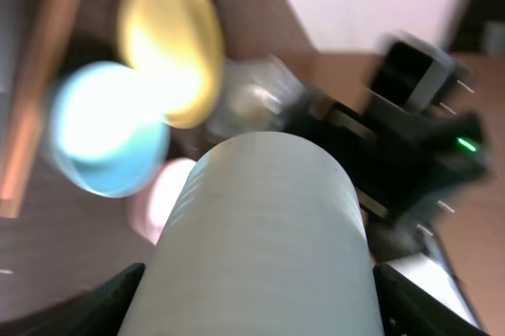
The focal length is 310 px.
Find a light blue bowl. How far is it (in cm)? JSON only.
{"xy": [105, 139], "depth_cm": 32.3}
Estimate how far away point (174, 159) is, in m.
0.435
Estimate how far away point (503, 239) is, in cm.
93.5
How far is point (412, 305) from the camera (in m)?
0.068
